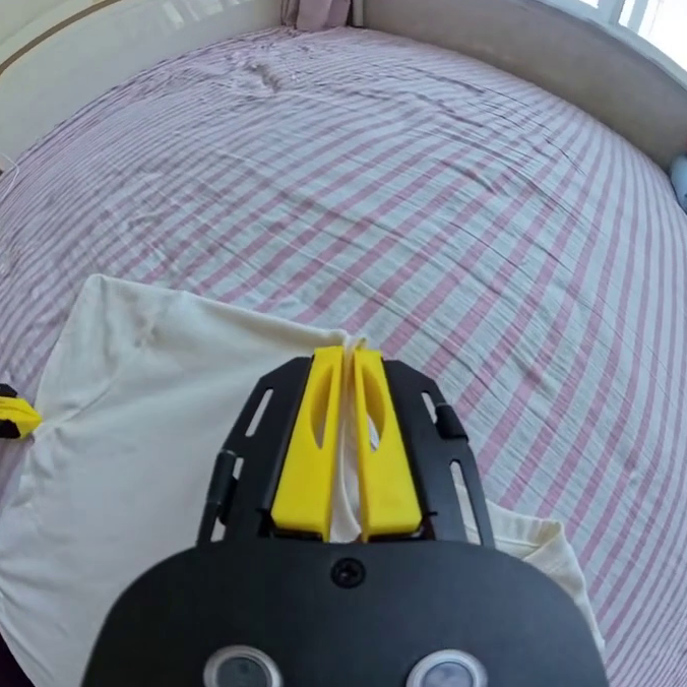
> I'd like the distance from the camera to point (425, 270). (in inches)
About 10.1 in from the camera.
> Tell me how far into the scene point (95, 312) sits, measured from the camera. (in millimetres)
Its depth is about 245 mm.
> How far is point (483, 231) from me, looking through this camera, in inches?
11.1 in, roughly.
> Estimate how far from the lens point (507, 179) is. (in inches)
It's about 13.0 in away.
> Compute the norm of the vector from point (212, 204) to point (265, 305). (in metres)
That's roughly 0.178 m.
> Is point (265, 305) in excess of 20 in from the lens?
nope
